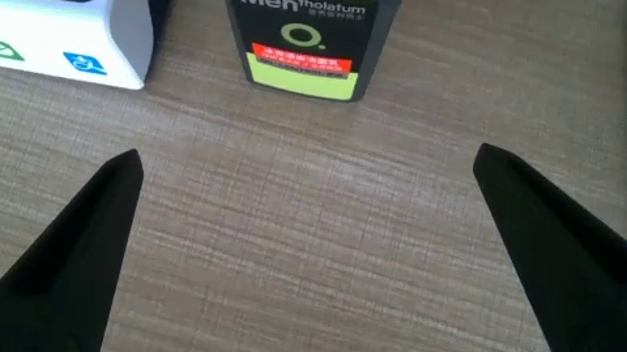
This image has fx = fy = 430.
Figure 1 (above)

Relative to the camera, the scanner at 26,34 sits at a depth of 18.3 cm.
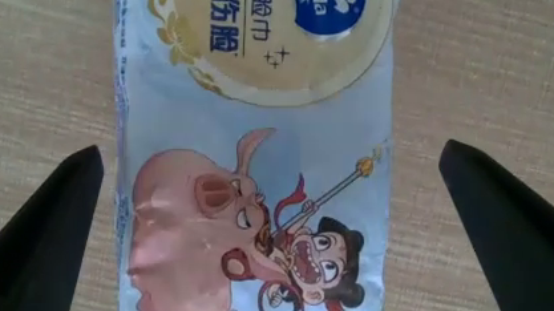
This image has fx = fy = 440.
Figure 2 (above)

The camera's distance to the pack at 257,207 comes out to 10.3 cm.
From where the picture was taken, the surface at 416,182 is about 21.4 cm away.
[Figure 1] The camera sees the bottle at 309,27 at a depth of 15.9 cm.
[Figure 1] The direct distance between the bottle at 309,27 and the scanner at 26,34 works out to 13.5 cm.
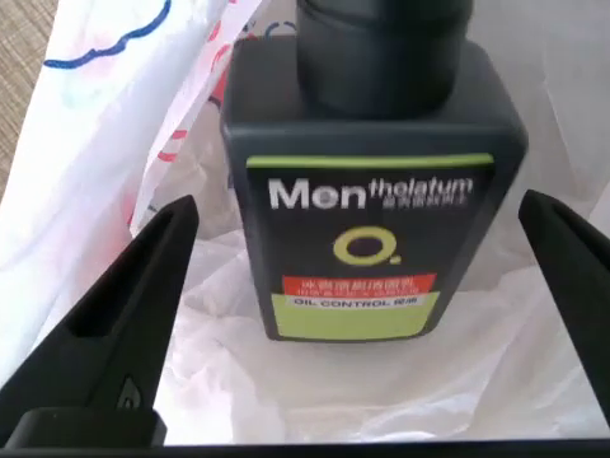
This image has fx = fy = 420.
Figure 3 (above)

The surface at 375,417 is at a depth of 17.2 cm.
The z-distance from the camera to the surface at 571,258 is 9.2 cm.
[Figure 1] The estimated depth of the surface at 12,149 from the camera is 21.3 cm.
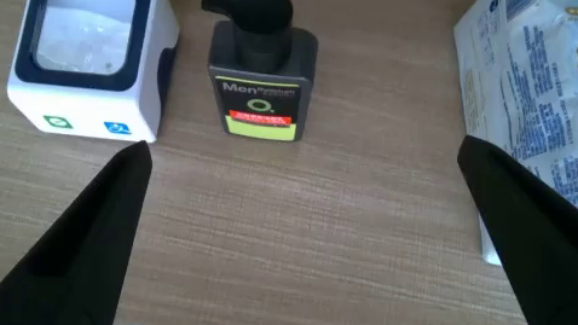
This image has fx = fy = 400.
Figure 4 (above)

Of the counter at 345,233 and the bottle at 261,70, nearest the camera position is the bottle.
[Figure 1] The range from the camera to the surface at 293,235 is 21.3 cm.
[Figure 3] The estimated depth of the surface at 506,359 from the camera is 17.1 cm.
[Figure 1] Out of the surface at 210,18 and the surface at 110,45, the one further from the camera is the surface at 210,18.
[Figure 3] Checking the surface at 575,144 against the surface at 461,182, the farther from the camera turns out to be the surface at 575,144.
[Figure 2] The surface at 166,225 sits 10.1 cm from the camera.
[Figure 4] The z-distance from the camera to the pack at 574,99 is 22.9 cm.
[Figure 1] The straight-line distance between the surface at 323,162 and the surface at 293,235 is 4.1 cm.
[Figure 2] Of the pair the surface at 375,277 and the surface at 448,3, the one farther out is the surface at 448,3.
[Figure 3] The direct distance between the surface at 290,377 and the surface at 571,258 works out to 12.0 cm.
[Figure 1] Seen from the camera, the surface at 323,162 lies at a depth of 22.1 cm.
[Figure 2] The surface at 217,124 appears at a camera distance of 10.1 cm.
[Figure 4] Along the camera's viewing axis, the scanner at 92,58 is 26.6 cm out.
